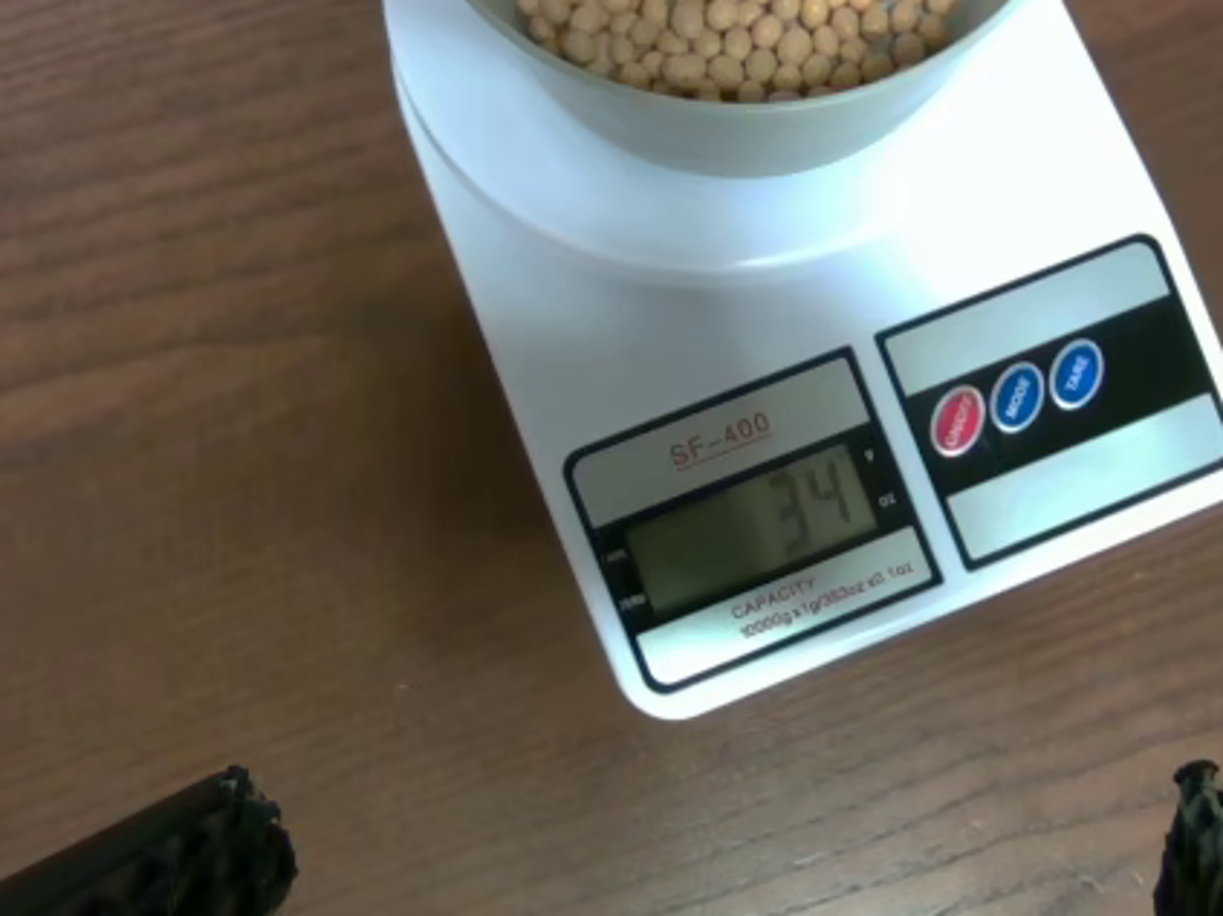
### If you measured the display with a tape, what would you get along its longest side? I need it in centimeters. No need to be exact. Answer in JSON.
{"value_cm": 5}

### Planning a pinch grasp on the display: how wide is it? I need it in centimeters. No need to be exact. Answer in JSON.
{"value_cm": 2}

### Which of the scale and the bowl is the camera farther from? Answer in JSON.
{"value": "scale"}

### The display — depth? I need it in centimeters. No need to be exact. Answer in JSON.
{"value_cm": 20}

